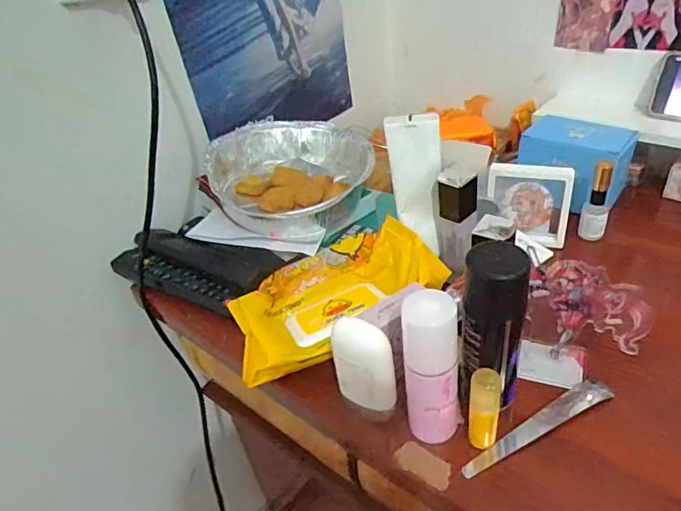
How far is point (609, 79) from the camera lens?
0.66 meters

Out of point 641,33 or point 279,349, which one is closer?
point 279,349

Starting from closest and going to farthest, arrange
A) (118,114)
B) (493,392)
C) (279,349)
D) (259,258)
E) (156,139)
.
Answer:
(493,392), (279,349), (156,139), (259,258), (118,114)

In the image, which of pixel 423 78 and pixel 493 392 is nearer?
pixel 493 392

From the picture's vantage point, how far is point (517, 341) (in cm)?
36.1

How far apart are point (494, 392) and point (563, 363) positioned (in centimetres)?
11.6

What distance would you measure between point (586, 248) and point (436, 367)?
0.33 meters

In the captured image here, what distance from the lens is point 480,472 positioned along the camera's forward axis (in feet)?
1.17

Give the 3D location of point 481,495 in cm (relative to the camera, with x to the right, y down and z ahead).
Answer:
(10.1, 17.2, 35.3)

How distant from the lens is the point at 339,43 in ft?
2.51

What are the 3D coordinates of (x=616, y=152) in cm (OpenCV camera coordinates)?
(30.6, -11.4, 53.3)

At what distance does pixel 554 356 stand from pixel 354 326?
18.7 centimetres

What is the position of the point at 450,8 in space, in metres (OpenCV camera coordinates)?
(0.183, -0.412, 0.826)

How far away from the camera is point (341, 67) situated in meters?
0.79

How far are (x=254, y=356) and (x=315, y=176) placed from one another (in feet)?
0.86

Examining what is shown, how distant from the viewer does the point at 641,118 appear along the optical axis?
639 millimetres

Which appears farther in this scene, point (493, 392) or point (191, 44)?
point (191, 44)

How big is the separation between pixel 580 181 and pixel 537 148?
63mm

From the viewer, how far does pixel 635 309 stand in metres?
0.36

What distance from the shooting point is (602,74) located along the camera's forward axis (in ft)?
2.20

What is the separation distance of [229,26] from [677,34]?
55.0 cm

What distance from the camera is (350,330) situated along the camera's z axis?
0.35 metres

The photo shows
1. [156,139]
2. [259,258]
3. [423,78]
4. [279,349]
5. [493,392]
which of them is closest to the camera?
[493,392]
